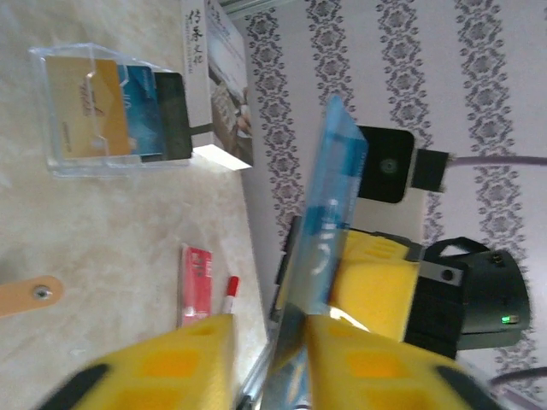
In the wrist cam, what up/down offset separates the end effector's pointing axis from the blue card at pixel (329, 206)? A rough figure will do. Answer: up: 3 cm
right shift needed to reach the blue card at pixel (329, 206)? (yes/no) Answer: yes
